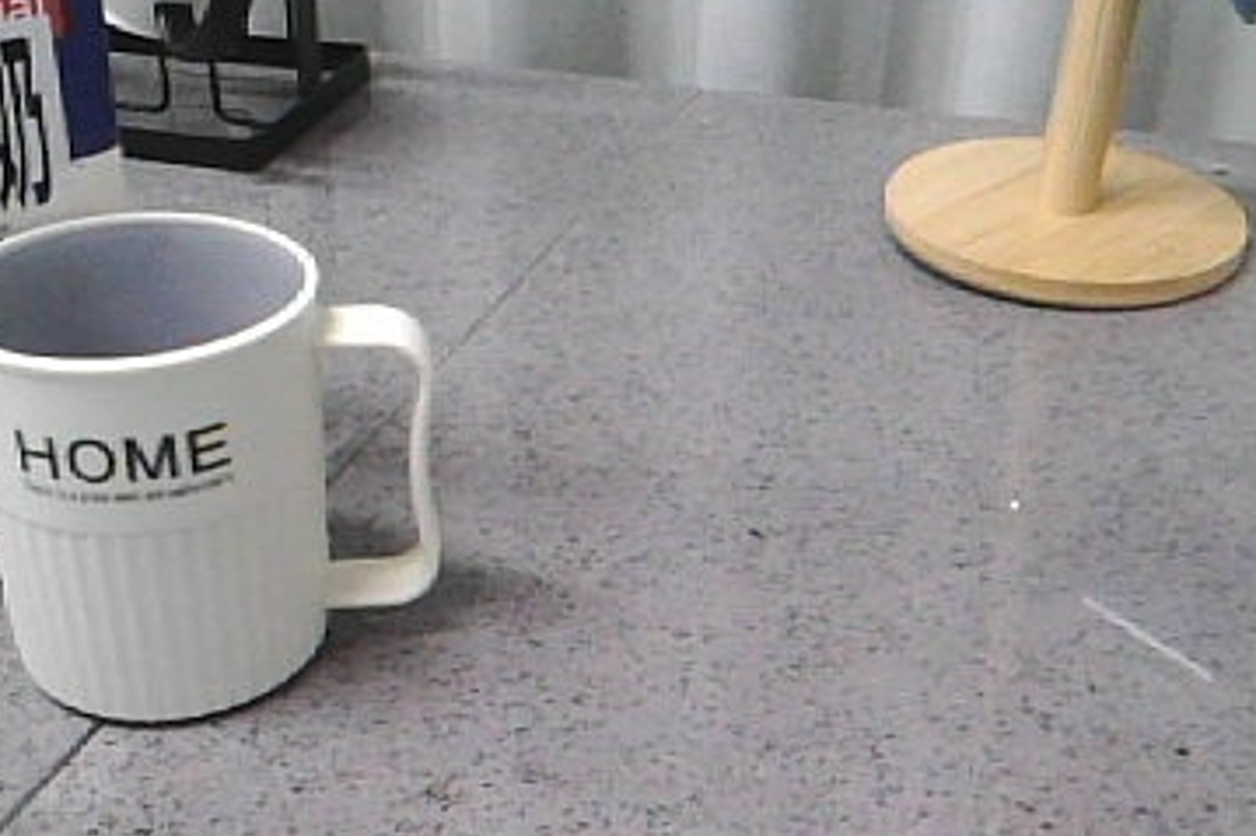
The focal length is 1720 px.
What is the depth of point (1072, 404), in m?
0.530
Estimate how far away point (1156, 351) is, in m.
0.560
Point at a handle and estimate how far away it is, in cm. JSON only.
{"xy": [362, 585], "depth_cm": 42.1}
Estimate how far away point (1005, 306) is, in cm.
58.8
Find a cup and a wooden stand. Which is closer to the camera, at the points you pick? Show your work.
Cup: pixel (222, 571), depth ≈ 38.0 cm
Wooden stand: pixel (1068, 218), depth ≈ 61.9 cm
Comparison: 38.0 < 61.9
Closer to the camera: cup
